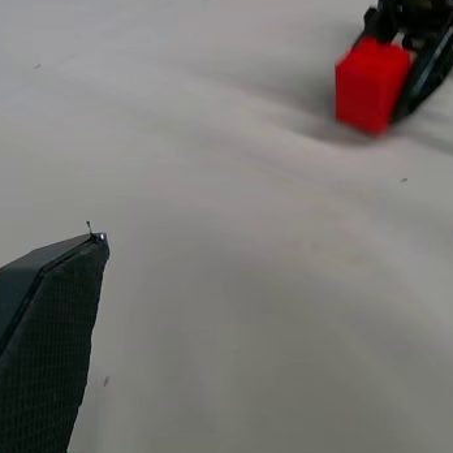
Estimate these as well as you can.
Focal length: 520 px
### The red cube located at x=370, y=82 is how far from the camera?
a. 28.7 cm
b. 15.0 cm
a

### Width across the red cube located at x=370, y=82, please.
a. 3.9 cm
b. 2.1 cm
a

